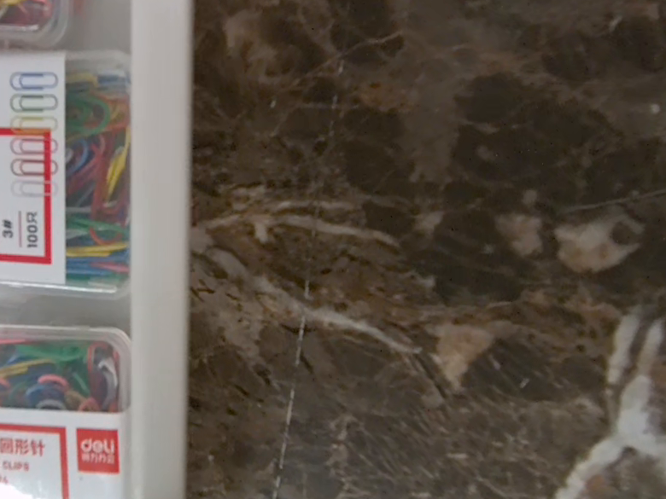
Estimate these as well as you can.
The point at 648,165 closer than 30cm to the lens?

Yes.

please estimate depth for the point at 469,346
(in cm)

About 15.6cm.

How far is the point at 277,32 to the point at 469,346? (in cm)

Roughly 8.5cm in a straight line.

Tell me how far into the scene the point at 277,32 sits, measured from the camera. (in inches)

Depth: 5.7in.

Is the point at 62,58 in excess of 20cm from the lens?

No.

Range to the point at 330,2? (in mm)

145mm or so.

